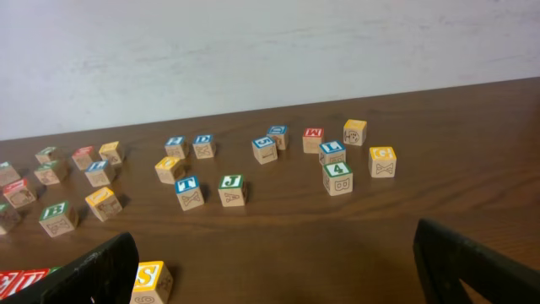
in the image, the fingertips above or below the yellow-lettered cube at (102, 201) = below
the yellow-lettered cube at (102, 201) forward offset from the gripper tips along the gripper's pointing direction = 22.6 cm
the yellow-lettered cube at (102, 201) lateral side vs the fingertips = left
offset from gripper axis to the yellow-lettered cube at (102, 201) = 22.0 cm to the left, 13.9 cm down
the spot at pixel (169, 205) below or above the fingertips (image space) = above
